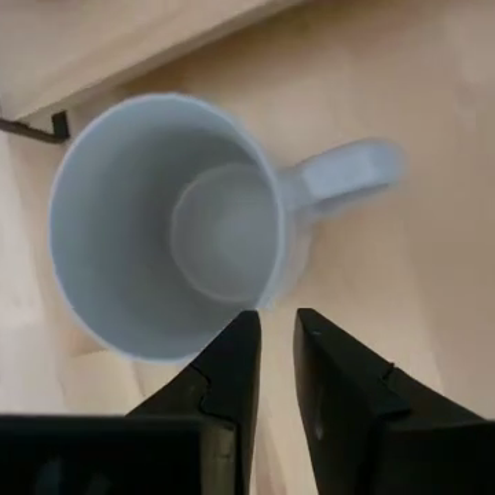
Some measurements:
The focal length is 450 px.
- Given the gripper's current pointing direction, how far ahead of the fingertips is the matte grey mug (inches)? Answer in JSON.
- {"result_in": 6.2}
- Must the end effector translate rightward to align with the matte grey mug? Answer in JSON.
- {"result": false}
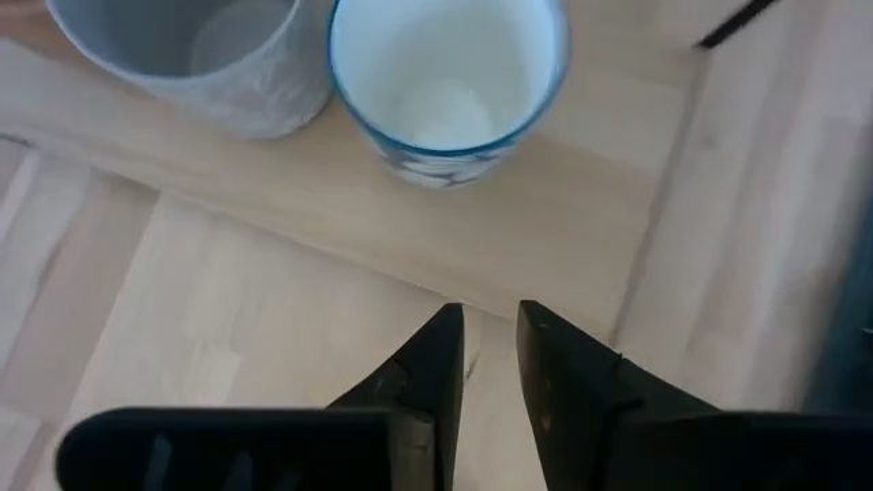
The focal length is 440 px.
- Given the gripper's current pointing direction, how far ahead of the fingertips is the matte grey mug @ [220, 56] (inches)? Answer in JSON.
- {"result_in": 7.3}
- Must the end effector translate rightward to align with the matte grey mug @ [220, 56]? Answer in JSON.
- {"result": false}
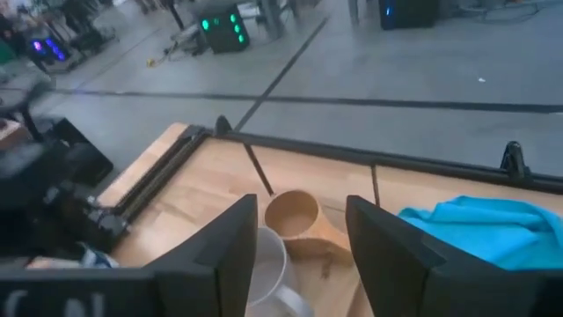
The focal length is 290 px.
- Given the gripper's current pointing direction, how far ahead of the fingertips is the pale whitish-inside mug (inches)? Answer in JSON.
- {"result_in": 6.0}
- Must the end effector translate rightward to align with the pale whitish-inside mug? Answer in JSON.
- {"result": false}
